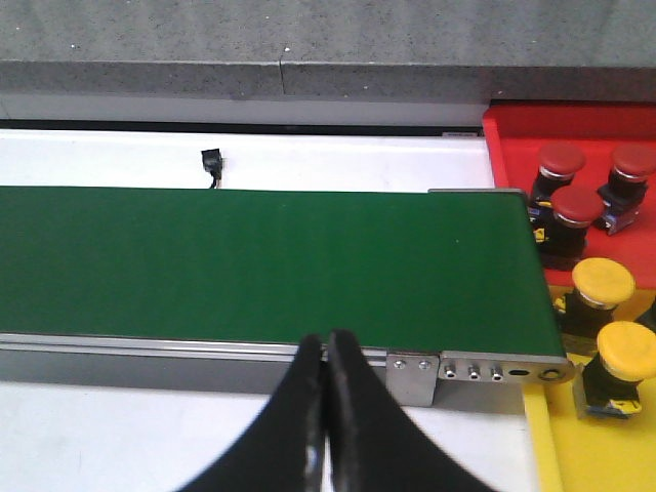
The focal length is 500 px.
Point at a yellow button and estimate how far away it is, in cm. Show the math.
Position in the image: (627, 343)
Edge pixels: (626, 321), (626, 380)
Size in the image = 380 − 321 = 59 px
Actual size ≈ 3.6 cm
Distance from the camera = focal length × actual size / size in the image = 500 × 3.6 / 59 = 30.5 cm
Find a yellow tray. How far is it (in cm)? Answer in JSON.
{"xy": [586, 455], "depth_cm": 33.2}
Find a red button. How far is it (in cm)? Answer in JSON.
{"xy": [579, 204], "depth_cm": 38.4}
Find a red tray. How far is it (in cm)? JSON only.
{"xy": [516, 128], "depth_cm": 55.6}
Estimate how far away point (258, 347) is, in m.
0.330
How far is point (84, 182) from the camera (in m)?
0.568
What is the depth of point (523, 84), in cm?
51.1
